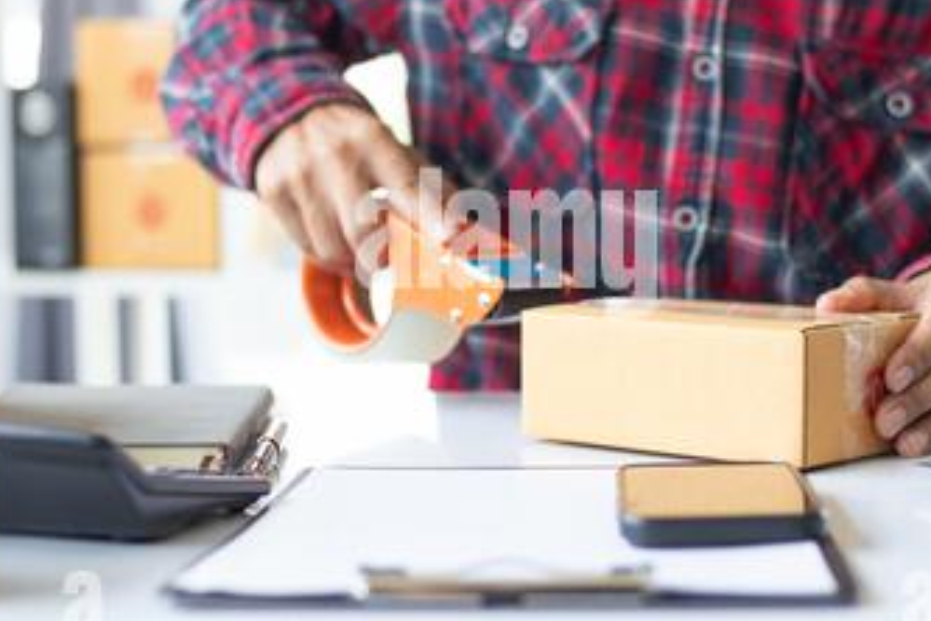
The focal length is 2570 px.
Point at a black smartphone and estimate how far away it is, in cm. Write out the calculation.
Pixel: (717, 504)
Opposite edges: (619, 502), (817, 507)
Apparent span = √((817 − 619)² + (507 − 502)²) = 198 px
Physical span ≈ 7.2 cm
Depth = focal length × physical span / apparent span = 2570 × 7.2 / 198 = 93.5 cm
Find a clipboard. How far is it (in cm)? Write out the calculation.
Pixel: (485, 552)
Opposite edges: (177, 574), (848, 569)
Apparent span = √((848 − 177)² + (574 − 569)²) = 671 px
Physical span ≈ 23.7 cm
Depth = focal length × physical span / apparent span = 2570 × 23.7 / 671 = 90.8 cm
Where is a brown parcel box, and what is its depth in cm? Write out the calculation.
Pixel: (708, 379)
Opposite edges: (524, 373), (882, 384)
Apparent span = √((882 − 524)² + (384 − 373)²) = 358 px
Physical span ≈ 15.4 cm
Depth = focal length × physical span / apparent span = 2570 × 15.4 / 358 = 110.6 cm
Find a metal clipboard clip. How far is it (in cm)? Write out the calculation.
Pixel: (504, 583)
Opposite edges: (364, 583), (650, 583)
Apparent span = 650 − 364 = 286 px
Physical span ≈ 9.5 cm
Depth = focal length × physical span / apparent span = 2570 × 9.5 / 286 = 85.4 cm
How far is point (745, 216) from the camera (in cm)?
154.3
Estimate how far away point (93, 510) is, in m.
0.938
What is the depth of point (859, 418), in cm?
112.0
